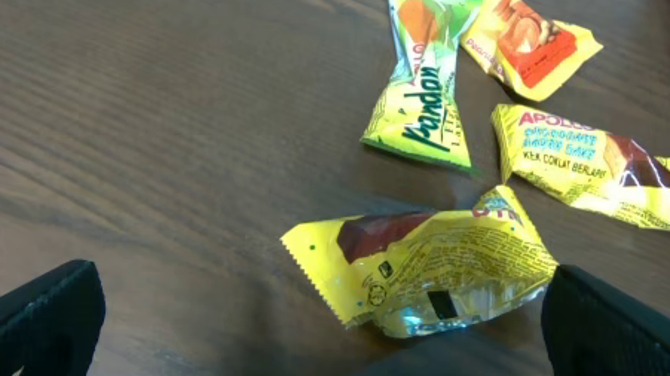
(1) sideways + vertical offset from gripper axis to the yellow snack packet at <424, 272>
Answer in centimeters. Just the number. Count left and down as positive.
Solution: (-4.0, 6.0)
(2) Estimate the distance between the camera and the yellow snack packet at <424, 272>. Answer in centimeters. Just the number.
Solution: 18.1
